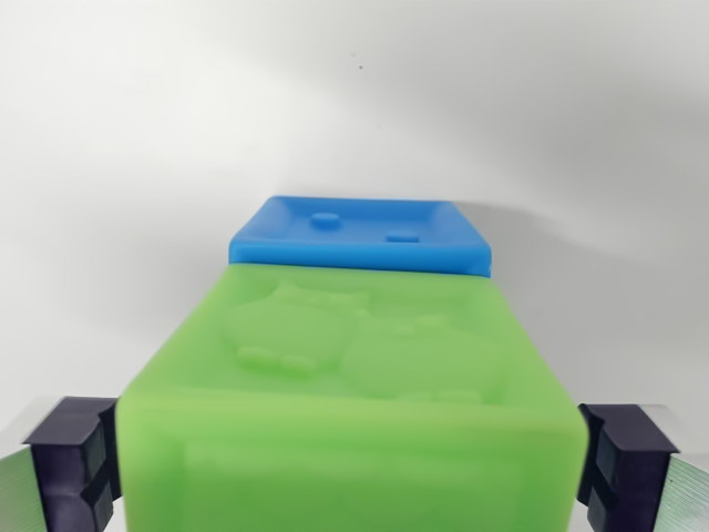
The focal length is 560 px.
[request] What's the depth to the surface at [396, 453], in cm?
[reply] Roughly 6.9 centimeters
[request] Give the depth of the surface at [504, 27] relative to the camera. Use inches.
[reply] Roughly 5.8 inches
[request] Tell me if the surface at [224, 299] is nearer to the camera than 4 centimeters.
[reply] No
